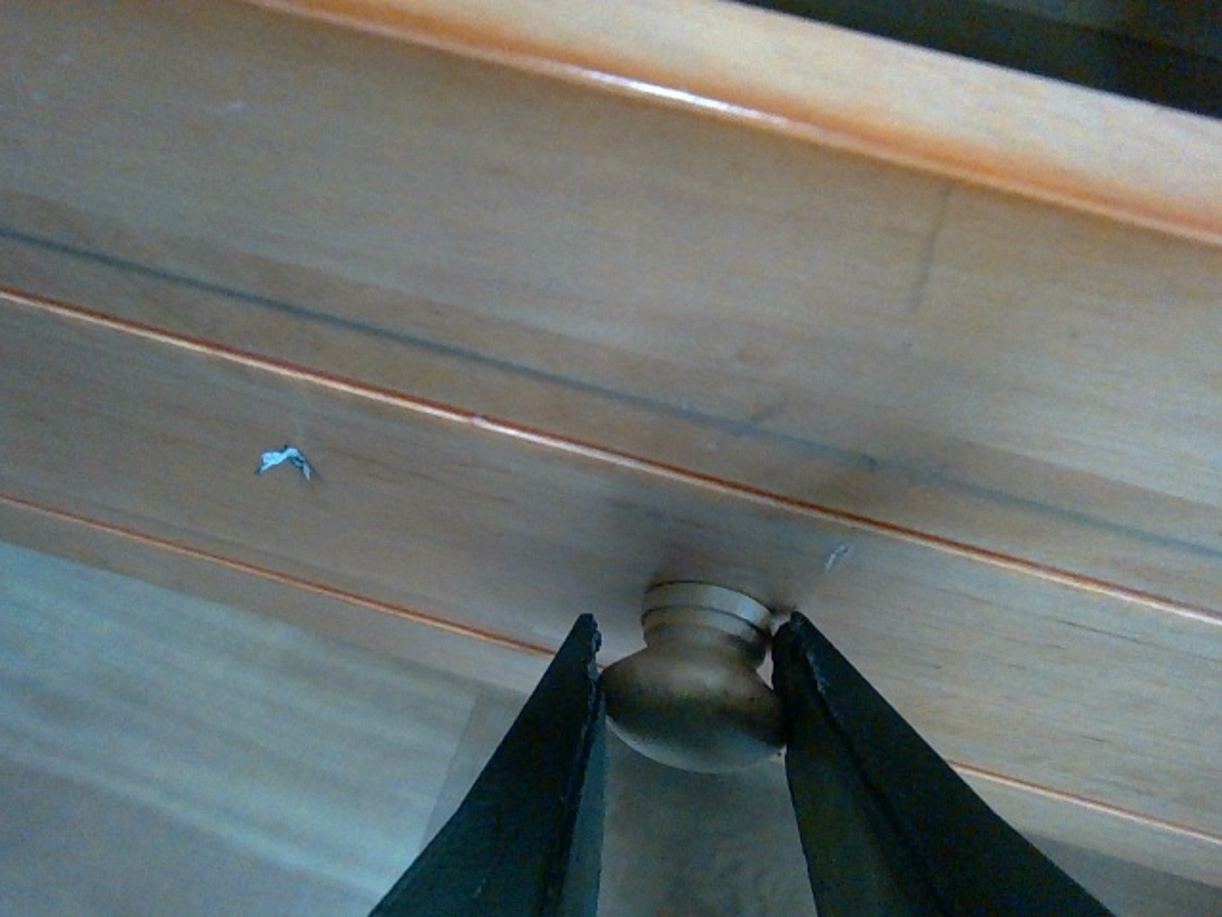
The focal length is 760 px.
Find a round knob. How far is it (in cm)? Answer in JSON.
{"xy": [690, 702], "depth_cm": 8.4}
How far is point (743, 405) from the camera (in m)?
0.067
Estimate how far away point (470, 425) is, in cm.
7.8
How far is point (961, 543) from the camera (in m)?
0.076
